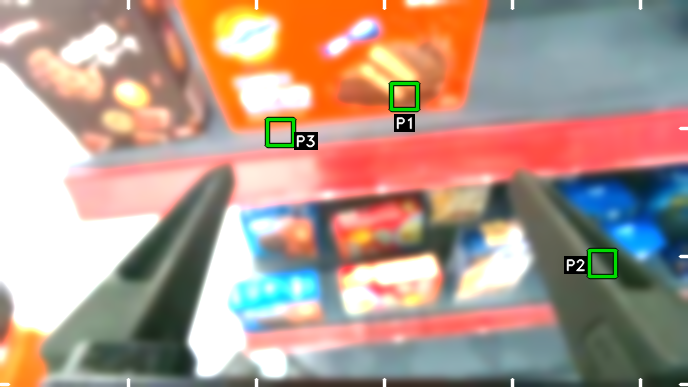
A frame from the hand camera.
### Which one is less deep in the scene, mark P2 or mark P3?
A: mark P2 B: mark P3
A

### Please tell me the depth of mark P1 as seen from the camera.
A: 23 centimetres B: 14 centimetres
A

